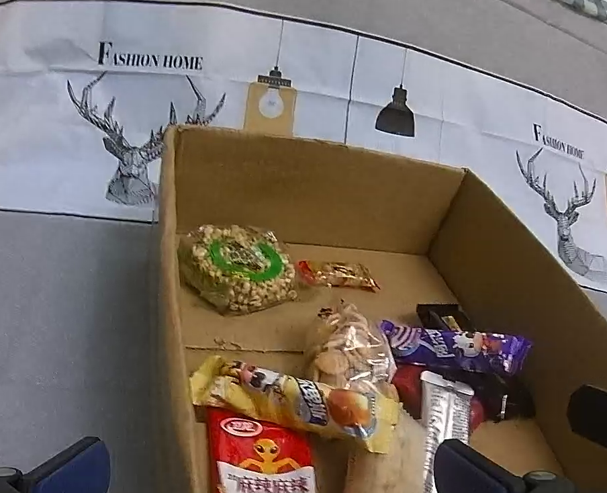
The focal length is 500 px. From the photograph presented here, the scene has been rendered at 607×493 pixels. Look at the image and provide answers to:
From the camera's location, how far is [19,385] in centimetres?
28.9

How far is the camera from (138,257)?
434 mm

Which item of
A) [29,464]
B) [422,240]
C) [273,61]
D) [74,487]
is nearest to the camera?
[74,487]

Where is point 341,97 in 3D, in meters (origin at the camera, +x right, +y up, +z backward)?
(0.050, 0.193, -0.626)

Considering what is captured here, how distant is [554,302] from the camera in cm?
35.1

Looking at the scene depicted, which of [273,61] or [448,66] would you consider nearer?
[273,61]

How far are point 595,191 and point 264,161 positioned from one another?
24.88 inches

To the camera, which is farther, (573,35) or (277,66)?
(573,35)

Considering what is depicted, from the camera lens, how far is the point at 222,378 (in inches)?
10.61

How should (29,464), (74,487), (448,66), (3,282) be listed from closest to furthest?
(74,487), (29,464), (3,282), (448,66)

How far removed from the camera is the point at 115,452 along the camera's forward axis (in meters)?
0.27

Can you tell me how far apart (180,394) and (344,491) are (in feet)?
0.38

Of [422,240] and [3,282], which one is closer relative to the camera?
[3,282]

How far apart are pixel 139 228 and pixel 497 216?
33.4 cm

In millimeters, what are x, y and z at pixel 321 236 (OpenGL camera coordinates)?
(17, 10, -471)

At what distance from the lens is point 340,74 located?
61.9cm

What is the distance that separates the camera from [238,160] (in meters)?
0.41

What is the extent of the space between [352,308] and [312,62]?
383 mm

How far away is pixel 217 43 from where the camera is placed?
567 mm

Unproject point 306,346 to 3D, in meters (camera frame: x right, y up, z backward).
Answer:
(0.002, -0.067, -0.331)

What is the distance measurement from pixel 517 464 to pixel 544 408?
0.06m

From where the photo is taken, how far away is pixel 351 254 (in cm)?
48.0

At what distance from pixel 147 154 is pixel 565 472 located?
54.2cm
